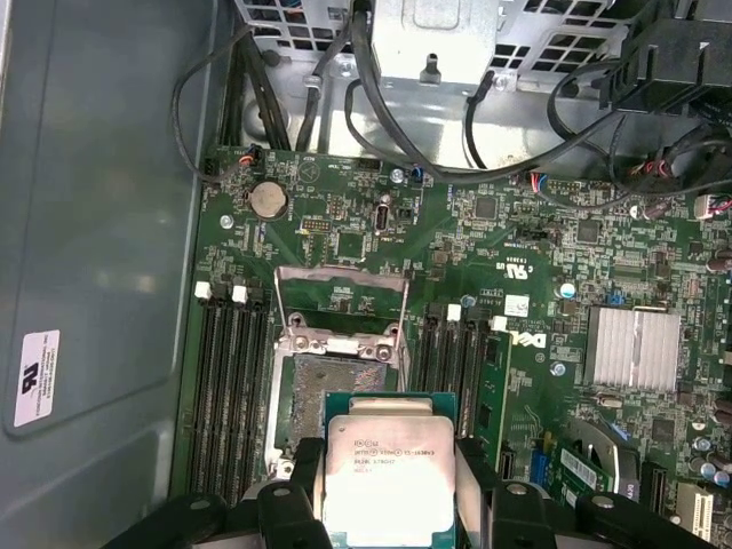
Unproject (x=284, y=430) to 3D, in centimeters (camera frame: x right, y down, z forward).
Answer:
(-4.4, 8.5, 25.4)

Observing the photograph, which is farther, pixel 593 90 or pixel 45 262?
pixel 593 90

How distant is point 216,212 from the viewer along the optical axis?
26.0 centimetres

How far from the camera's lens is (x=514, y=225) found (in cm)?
25.5

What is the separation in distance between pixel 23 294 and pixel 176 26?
149mm

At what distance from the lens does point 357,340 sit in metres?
0.25

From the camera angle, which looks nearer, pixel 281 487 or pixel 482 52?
pixel 281 487

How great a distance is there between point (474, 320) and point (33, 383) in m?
0.20

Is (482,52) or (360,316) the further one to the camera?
(360,316)

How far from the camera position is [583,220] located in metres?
0.25

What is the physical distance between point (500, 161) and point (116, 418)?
0.24 m

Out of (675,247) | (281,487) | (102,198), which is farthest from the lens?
(675,247)

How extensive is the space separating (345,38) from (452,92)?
0.09 m

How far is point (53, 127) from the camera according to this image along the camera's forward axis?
0.446 feet

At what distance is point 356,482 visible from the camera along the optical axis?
0.15m

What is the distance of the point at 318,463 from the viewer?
0.439 feet

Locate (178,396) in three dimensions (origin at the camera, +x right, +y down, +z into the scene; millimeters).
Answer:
(-106, 67, 259)

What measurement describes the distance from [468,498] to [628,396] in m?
0.17

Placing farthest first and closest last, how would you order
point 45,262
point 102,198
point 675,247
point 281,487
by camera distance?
point 675,247, point 102,198, point 45,262, point 281,487

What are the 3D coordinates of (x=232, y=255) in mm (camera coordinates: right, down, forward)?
(-75, -14, 259)

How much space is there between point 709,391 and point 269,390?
24.5cm

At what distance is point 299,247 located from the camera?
0.26m

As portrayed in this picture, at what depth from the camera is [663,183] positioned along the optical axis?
24.8cm
